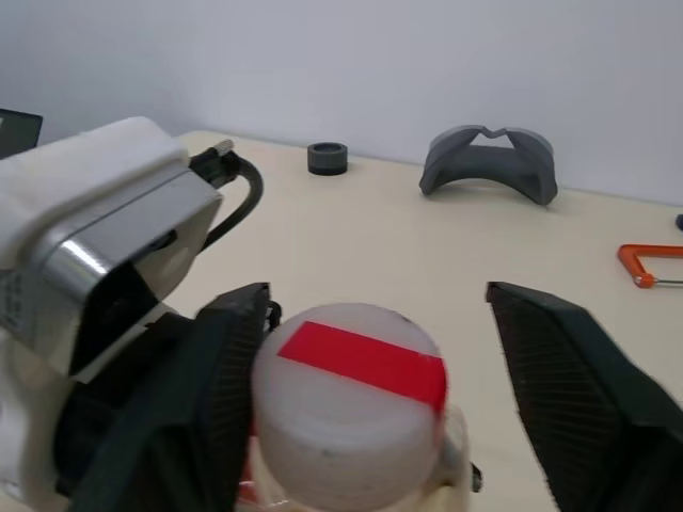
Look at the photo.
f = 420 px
Is point [164, 188] farther from the camera than point [45, 489], or is it the other way around?
point [45, 489]
Please estimate how far the red-and-white cap at pixel [352, 395] lies from point [100, 185]. I need it in centimetres. Round it.
6 cm
the camera and point [100, 185] more than 10 cm apart?
no
Need the closer of point [461, 139] and point [386, 403] to the camera.
point [386, 403]
In this photo, does the red-and-white cap at pixel [352, 395] lie less than 3.2 cm from the point the shot was taken from?
no
In three-dimensional space, how far apart are point [45, 489] and point [386, 403] (centimetres)? Round it.
10 cm
How far does the camera sit from point [19, 288] (centimetres)? Round it.
7 cm
